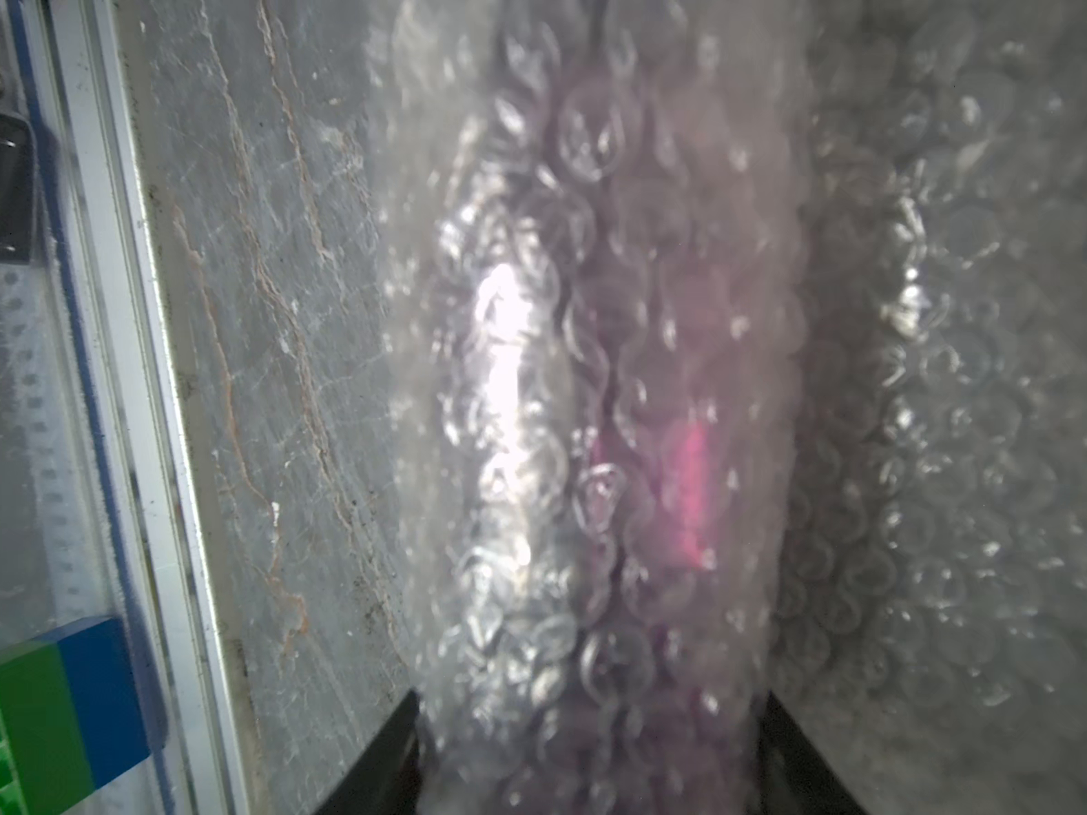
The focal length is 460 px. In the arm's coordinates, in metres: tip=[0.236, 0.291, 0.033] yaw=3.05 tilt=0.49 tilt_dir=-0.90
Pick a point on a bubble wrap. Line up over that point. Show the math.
Bubble wrap: at (1026, 663)
Going straight down, the gripper lands at: (639, 607)
Offset right in the image: about 0.080 m
Offset up in the image: about 0.006 m, ignoring height (the point only appears below the landing spot because of the viewpoint)
Image right, in the arm's axes = (cos(yaw), sin(yaw)) = (cos(3.05), sin(3.05)) = (-0.996, 0.091)
Image up, in the arm's axes = (-sin(yaw), cos(yaw)) = (-0.091, -0.996)
Move = offset right * image right + offset up * image up = 0.080 * (-0.996, 0.091) + 0.006 * (-0.091, -0.996) = (-0.080, 0.001) m
Goal = tip + move = (0.236, 0.291) + (-0.080, 0.001) = (0.156, 0.292) m
Length of the move = sqrt((-0.080)^2 + 0.001^2) = 0.080 m
Lined up before the move (within 0.02 m)? 0.080 >= 0.02, so no
